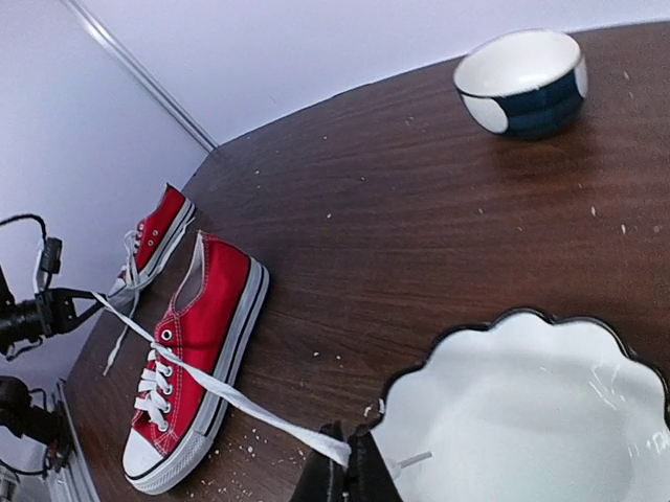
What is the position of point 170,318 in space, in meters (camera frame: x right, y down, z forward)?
(-0.151, 0.062, 0.287)

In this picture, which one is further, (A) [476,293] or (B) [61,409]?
(B) [61,409]

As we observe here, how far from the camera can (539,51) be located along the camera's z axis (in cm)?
24.1

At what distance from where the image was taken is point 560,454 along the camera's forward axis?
12.3 cm

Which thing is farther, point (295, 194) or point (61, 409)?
point (61, 409)

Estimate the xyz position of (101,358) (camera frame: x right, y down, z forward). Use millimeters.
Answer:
(-422, 193, 508)

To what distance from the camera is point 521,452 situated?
0.135 m

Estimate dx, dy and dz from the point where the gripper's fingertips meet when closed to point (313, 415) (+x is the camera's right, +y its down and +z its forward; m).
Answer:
(-0.020, 0.059, 0.132)

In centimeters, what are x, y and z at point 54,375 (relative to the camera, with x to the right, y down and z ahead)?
(-66.4, 29.7, 60.4)

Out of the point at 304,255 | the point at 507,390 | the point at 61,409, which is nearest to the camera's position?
the point at 507,390

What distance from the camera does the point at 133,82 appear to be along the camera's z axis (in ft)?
2.434

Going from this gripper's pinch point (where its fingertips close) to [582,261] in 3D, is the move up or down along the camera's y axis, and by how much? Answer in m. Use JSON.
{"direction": "up", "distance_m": 0.047}

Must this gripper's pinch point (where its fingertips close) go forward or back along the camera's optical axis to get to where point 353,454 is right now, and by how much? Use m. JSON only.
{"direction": "back", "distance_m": 0.018}

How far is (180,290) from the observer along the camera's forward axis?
0.308m

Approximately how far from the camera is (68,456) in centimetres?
38.2

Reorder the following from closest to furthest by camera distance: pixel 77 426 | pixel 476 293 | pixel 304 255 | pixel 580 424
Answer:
pixel 580 424, pixel 476 293, pixel 304 255, pixel 77 426

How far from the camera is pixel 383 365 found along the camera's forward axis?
0.721 ft

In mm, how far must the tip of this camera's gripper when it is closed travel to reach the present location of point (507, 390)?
105

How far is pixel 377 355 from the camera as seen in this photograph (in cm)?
22.7

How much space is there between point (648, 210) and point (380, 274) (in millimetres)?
200

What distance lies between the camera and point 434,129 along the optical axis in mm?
350

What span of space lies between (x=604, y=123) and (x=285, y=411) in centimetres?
33.8

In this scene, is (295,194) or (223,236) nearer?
(295,194)

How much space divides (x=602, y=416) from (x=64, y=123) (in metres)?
0.983

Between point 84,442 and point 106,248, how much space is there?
47.5 centimetres

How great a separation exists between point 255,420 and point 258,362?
5.4 cm

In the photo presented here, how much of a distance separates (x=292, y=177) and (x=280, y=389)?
0.297 meters
